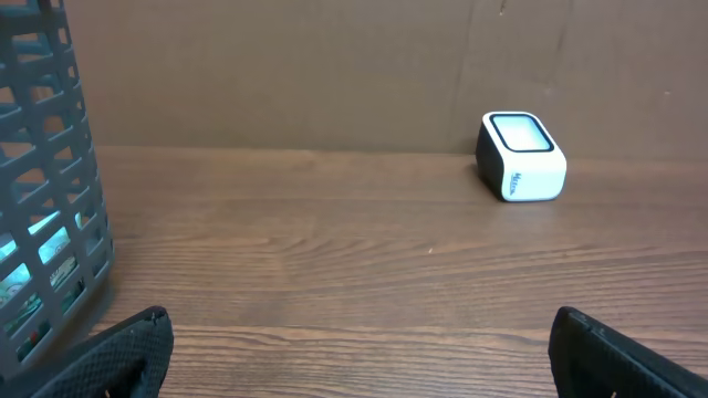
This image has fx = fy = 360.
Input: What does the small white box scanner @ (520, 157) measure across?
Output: About 4.6 inches, judging by the image.
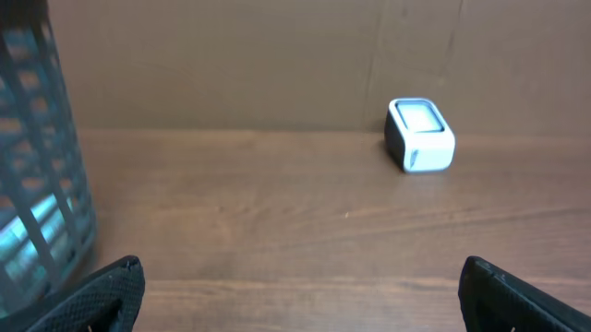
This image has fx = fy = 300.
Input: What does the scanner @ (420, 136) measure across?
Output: About 4.6 inches, judging by the image.
